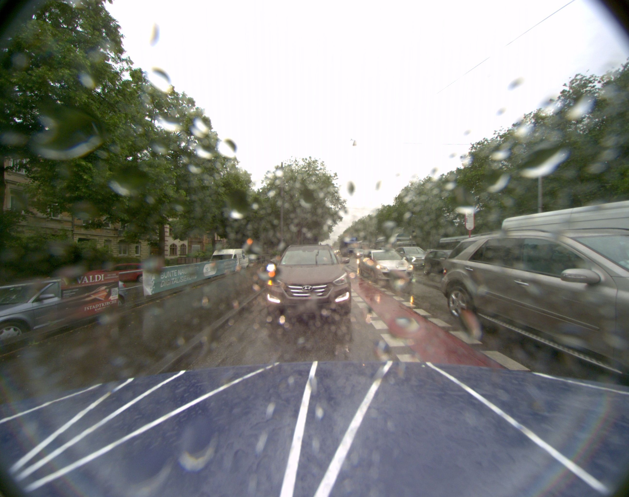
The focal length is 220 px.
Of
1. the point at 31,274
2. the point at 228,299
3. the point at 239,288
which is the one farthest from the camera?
the point at 31,274

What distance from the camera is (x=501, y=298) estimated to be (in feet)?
11.2

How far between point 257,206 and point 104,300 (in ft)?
96.9

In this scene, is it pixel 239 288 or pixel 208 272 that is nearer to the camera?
pixel 239 288

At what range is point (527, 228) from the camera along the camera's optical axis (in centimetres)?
633

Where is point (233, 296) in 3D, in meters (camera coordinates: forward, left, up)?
(7.41, 2.76, -1.54)

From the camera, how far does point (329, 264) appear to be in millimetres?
6587

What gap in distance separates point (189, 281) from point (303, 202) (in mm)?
26663

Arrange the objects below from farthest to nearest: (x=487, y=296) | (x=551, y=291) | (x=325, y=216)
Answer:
(x=325, y=216)
(x=487, y=296)
(x=551, y=291)

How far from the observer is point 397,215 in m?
62.4

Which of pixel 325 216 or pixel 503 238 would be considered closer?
pixel 503 238

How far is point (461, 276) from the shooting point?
440 cm

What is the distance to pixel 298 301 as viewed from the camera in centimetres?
449

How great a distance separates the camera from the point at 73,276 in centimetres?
1771

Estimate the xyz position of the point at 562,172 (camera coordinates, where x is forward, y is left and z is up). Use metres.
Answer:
(32.17, -35.90, 11.45)

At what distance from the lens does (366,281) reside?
11.1 metres

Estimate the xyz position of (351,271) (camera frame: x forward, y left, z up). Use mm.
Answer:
(15671, -2564, -1481)

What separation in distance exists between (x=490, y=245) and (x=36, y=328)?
32.3 feet

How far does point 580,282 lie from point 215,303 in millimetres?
7315

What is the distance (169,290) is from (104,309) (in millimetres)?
2248

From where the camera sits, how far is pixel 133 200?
10359 millimetres

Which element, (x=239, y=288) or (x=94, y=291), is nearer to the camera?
(x=94, y=291)

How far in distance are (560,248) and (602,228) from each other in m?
3.44
